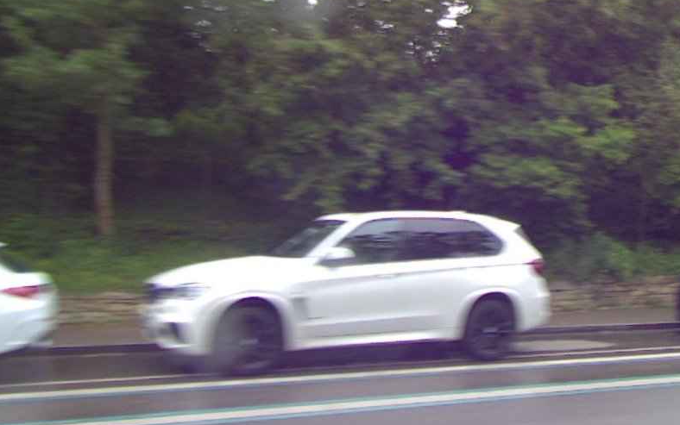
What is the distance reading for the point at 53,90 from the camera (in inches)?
586

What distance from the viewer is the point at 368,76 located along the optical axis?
1577cm

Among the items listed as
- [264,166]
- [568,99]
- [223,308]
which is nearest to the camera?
[223,308]

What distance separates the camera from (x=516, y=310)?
10287mm

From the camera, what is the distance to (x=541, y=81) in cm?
1521

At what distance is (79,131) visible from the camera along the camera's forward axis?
15.2 metres

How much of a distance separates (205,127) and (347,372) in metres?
10.2

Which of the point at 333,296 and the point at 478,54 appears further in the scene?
the point at 478,54

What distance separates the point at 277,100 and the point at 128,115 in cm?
259

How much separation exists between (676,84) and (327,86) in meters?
7.24

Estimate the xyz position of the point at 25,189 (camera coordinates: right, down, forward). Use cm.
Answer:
(-512, -37, 1494)

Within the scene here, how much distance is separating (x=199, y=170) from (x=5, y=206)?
4314 millimetres

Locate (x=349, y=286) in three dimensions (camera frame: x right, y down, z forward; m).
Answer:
(0.13, 0.78, 9.45)

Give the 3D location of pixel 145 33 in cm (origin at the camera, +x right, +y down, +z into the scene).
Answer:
(-327, -296, 1526)

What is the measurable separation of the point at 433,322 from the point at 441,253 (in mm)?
789

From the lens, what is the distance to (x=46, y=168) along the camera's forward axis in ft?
49.5

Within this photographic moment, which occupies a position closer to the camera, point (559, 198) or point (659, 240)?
point (559, 198)

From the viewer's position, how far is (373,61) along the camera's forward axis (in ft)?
49.3

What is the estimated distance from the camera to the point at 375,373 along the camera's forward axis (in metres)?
9.51

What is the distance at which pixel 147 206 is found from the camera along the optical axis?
639 inches

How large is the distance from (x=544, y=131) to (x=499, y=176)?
4.49 ft

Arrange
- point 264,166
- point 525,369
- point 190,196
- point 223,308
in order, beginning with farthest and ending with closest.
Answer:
point 190,196
point 264,166
point 525,369
point 223,308
